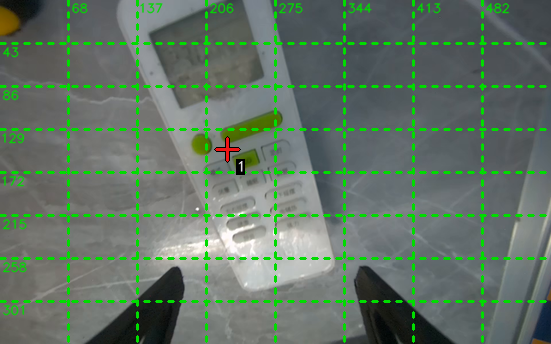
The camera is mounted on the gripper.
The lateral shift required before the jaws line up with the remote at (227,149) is 0.7 inches to the left.
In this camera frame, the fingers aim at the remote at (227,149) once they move up.
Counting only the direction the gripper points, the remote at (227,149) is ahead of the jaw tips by 0.8 inches.
